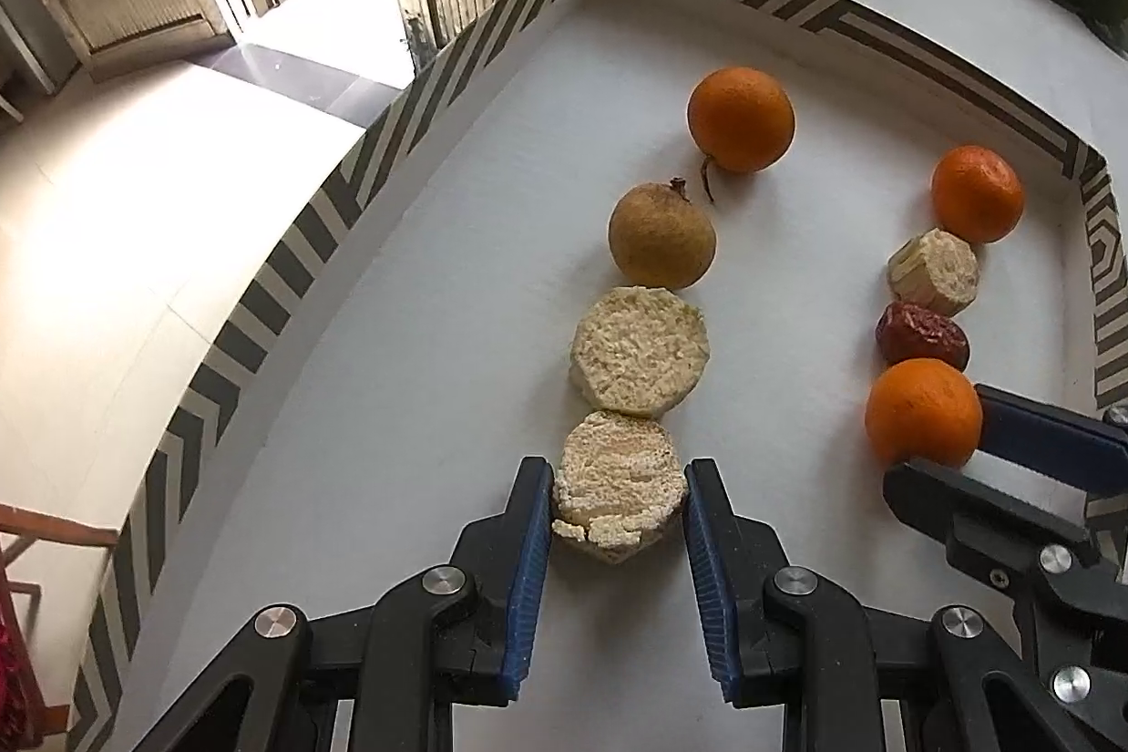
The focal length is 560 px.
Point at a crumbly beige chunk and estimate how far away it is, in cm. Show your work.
Pixel: (640, 346)
Edge pixels: (571, 352), (708, 352)
Size in the image = 708 − 571 = 137 px
Actual size ≈ 3.0 cm
Distance from the camera = focal length × actual size / size in the image = 560 × 3.0 / 137 = 12.3 cm
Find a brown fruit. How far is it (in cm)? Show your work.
Pixel: (660, 235)
Edge pixels: (629, 192), (692, 284)
Size in the image = √((692 − 629)² + (284 − 192)²) = 112 px
Actual size ≈ 2.7 cm
Distance from the camera = focal length × actual size / size in the image = 560 × 2.7 / 112 = 13.5 cm
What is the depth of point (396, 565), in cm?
11.8
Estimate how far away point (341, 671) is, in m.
0.06
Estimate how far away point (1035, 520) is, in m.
0.09
